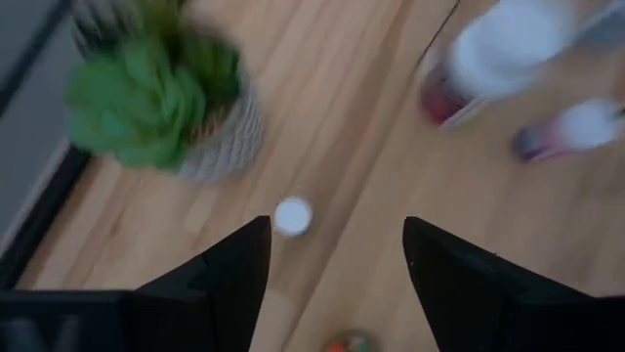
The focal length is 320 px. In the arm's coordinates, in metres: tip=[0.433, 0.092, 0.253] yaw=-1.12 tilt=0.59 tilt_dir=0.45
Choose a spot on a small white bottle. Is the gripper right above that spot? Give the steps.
Small white bottle: at (292, 215)
Where the gripper would land: (324, 249)
Error right in the picture ≈ -0.032 m
Error up in the picture ≈ 0.030 m
Picture right, in the arm's axes = (cos(yaw), sin(yaw)) = (cos(-1.12), sin(-1.12)) = (0.436, -0.900)
Picture up, in the arm's axes = (-sin(yaw), cos(yaw)) = (0.900, 0.436)
Move = error right × picture right + error up × picture up = -0.032 × (0.436, -0.900) + 0.030 × (0.900, 0.436) = (0.013, 0.042) m
New position = tip + move = (0.433, 0.092) + (0.013, 0.042) = (0.446, 0.134) m
Distance to move = √(0.013² + 0.042²) = 0.044 m
Lined up (within 0.02 m)? 0.044 ≥ 0.02, so no
